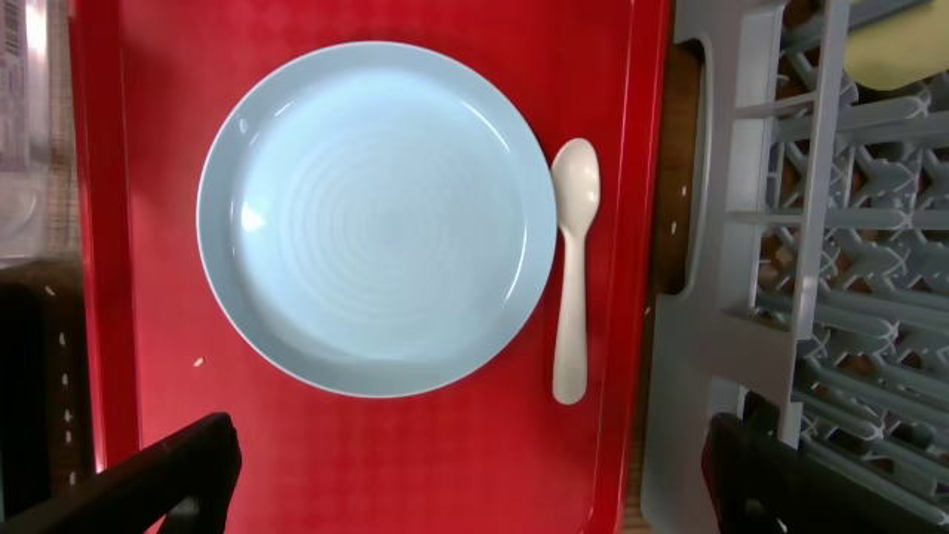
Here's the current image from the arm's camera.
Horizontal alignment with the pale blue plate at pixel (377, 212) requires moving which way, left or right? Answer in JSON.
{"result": "left"}
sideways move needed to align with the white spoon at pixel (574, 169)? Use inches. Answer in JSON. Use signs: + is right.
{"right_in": 2.3}
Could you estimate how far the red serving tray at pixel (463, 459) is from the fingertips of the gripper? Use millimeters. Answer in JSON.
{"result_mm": 219}
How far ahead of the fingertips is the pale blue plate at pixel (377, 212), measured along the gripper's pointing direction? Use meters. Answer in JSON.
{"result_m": 0.183}
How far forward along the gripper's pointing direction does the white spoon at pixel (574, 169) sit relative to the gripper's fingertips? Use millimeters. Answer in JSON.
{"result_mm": 204}
